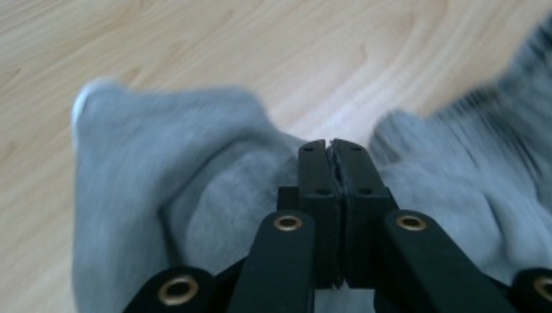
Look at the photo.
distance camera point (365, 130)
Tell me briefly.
Point (365, 130) has a depth from the camera of 209 millimeters.
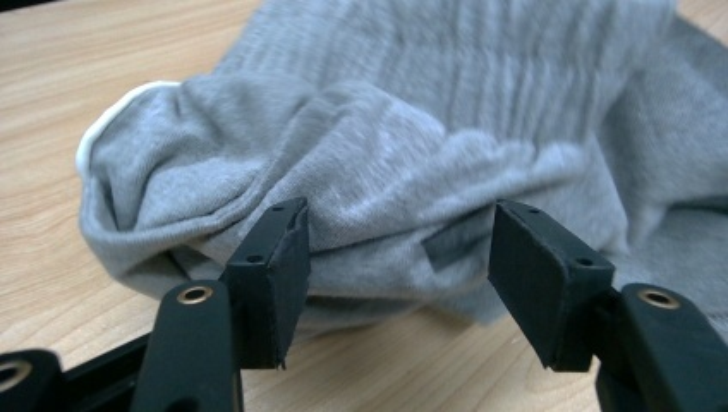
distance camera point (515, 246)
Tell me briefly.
Point (515, 246) has a depth from the camera of 87 millimeters.
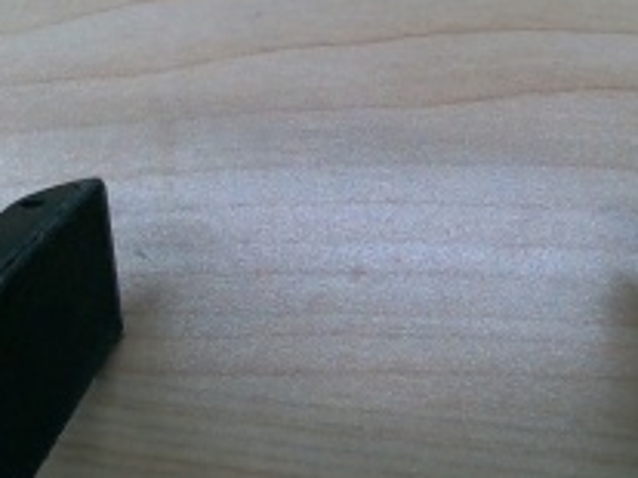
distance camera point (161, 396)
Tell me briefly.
Point (161, 396) has a depth from the camera of 99 millimeters.
